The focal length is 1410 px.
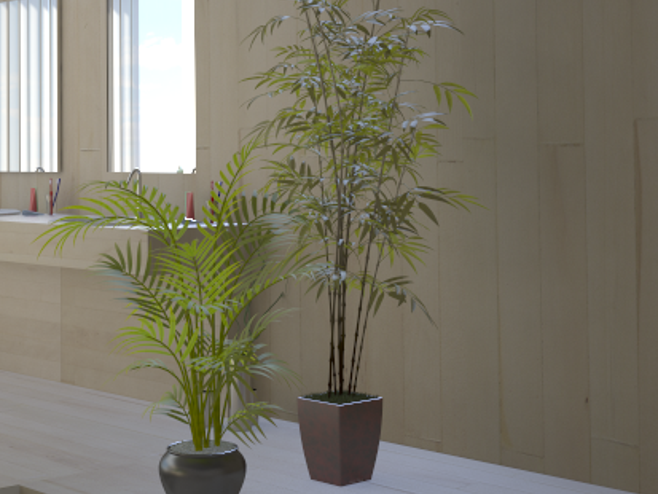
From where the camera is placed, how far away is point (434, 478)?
4749mm

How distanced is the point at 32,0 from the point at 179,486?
350 centimetres

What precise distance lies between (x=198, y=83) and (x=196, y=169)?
1.22 feet

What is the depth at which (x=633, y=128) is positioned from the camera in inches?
176

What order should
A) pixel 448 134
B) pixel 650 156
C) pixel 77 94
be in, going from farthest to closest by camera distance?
pixel 77 94 > pixel 448 134 > pixel 650 156

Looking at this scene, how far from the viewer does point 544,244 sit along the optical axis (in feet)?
15.6

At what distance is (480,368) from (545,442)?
34 centimetres

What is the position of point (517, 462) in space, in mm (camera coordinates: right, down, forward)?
(628, 719, 4900)

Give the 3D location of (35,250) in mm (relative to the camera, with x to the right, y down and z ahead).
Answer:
(-1256, 17, 6015)

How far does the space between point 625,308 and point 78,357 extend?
2881 millimetres

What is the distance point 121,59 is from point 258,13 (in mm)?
969

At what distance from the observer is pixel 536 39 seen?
4.72 meters

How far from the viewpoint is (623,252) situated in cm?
454

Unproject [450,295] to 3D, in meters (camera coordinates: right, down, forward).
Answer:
(0.43, 0.17, 5.07)

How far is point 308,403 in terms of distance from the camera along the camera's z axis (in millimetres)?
4679

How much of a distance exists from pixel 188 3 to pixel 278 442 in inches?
76.9

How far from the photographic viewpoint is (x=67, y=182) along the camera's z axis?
266 inches

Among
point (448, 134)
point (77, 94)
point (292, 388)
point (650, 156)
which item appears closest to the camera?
point (650, 156)

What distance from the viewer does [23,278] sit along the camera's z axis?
269 inches

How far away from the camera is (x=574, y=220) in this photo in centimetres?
466

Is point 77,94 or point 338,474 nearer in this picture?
point 338,474

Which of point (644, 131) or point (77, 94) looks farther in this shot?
point (77, 94)
